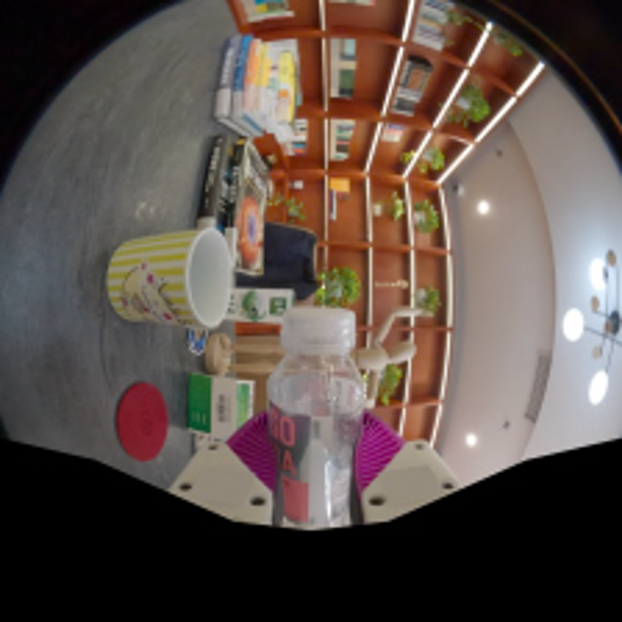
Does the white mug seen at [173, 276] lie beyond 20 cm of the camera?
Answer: No.
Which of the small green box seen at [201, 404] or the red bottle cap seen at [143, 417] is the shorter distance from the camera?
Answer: Closer: the red bottle cap
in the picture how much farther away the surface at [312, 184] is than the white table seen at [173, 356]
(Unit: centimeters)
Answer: It's 213.1 cm farther away.
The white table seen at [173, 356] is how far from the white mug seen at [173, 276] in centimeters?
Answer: That's roughly 16.4 cm.
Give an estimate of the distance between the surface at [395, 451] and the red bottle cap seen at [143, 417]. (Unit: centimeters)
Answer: 22.9 cm
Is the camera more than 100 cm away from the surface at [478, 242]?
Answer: Yes.
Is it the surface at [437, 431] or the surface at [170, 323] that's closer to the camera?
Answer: It looks like the surface at [170, 323] is nearer.
